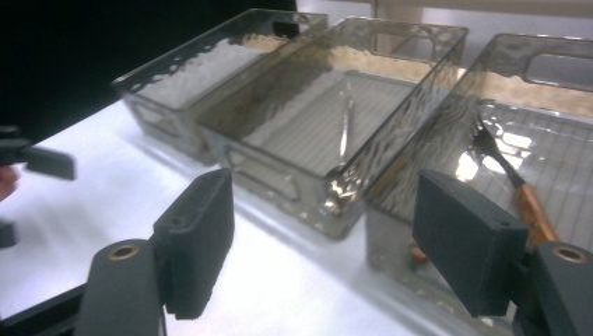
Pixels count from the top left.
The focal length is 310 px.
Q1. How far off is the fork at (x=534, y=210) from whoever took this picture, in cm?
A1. I'd say 22.9 centimeters.

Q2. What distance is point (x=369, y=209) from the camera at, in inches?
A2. Estimated at 7.3 inches.

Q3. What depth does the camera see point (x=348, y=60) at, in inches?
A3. It's 17.2 inches away.

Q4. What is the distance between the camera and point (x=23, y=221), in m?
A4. Its depth is about 0.327 meters.

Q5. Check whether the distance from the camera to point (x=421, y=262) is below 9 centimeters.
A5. no

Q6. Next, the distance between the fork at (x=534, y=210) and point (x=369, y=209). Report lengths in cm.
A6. I get 14.4 centimeters.

